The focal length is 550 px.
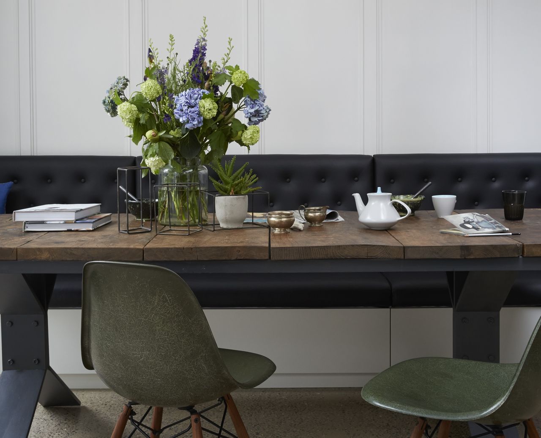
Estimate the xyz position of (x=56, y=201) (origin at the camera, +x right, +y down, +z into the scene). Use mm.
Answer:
(-1205, -101, 3123)

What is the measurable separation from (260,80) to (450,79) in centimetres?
117

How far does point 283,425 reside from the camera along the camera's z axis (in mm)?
2066

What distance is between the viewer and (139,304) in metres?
1.15

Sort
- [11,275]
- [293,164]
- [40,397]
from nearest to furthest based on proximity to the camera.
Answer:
[11,275]
[40,397]
[293,164]

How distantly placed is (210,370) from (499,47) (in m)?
3.01

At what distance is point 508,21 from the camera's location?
3.38 m

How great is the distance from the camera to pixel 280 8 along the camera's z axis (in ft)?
11.0

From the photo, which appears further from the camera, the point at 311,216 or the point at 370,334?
the point at 370,334

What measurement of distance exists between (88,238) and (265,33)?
2166 mm

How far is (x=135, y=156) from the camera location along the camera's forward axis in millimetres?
3230

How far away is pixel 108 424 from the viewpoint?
2.07 meters

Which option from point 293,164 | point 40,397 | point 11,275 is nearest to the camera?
point 11,275

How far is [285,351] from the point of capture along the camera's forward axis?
7.84 feet

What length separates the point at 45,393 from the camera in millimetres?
2178

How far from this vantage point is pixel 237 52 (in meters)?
3.36

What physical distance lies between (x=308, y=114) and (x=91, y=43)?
139 cm

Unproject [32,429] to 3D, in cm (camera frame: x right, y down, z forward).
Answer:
(-88, 78, 205)

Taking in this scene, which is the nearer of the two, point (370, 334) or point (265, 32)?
point (370, 334)

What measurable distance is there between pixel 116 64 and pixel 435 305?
7.62 feet

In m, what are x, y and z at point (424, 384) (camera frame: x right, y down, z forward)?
(0.37, 0.40, 1.33)

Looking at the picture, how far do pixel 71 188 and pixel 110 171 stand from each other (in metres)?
0.24

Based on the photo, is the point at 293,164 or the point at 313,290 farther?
the point at 293,164
